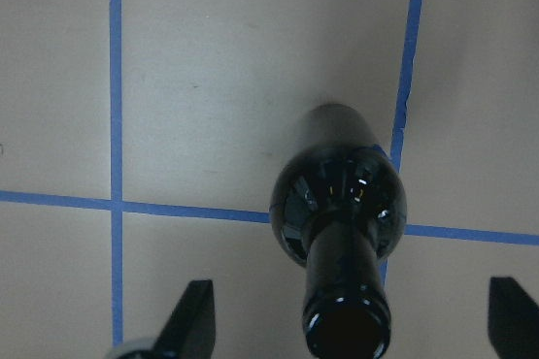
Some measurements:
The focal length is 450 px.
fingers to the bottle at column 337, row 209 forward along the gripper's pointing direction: 1.9 in
